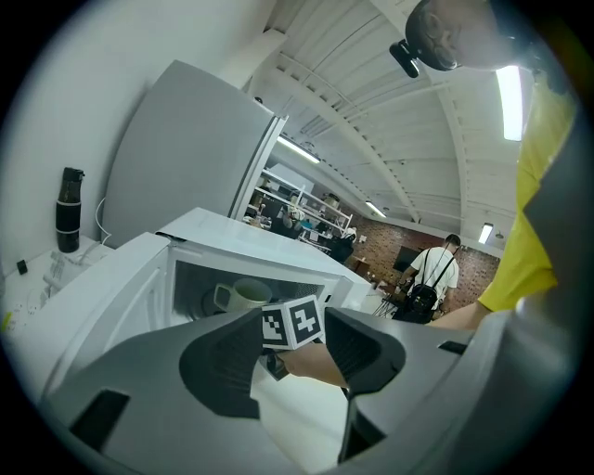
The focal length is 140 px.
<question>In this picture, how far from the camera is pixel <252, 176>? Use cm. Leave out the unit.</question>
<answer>50.7</answer>
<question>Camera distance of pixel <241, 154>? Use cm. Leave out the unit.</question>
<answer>46.9</answer>
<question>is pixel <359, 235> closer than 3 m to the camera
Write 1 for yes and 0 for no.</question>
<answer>0</answer>
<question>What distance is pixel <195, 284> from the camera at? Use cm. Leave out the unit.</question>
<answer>33.0</answer>
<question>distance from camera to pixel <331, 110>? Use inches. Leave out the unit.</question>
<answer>64.9</answer>
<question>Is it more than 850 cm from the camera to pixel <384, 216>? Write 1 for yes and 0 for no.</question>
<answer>0</answer>
